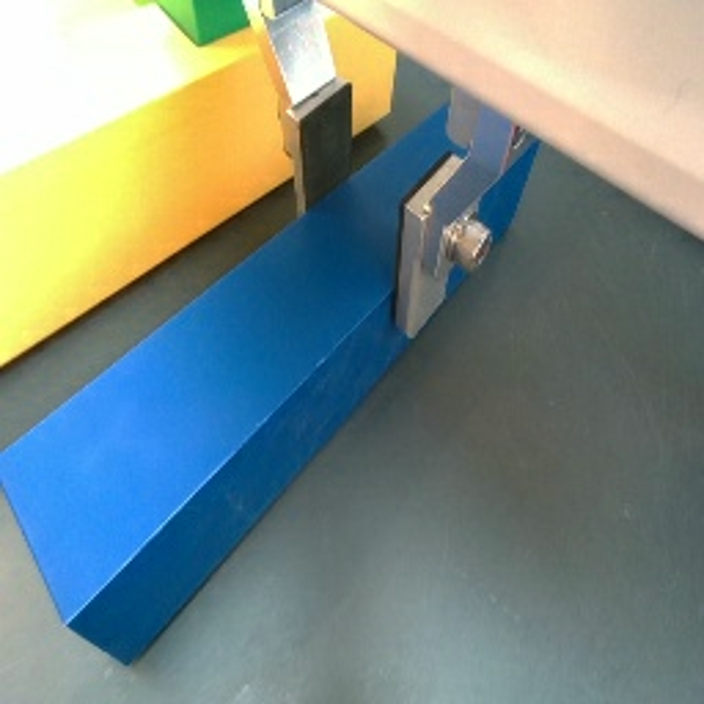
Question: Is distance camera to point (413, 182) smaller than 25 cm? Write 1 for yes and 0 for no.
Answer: 1

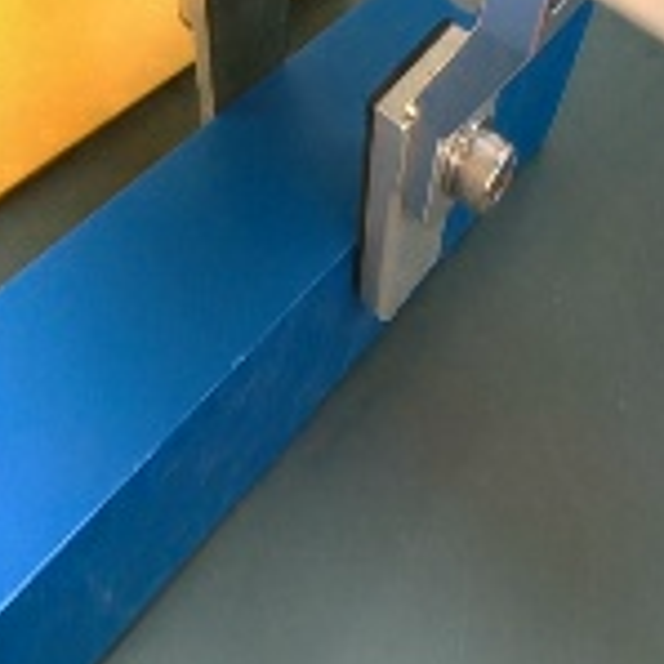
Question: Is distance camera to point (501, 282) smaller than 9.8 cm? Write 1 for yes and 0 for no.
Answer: 0

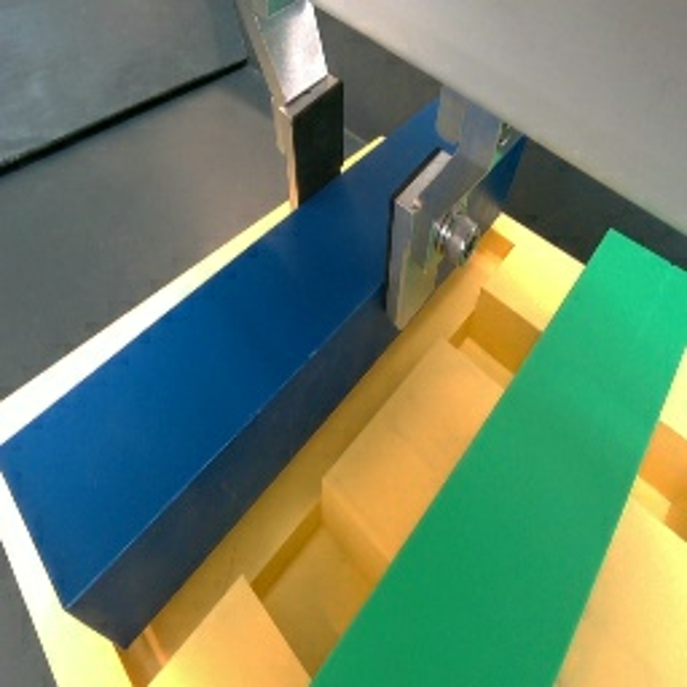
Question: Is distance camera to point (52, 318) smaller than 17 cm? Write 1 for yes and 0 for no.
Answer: 0

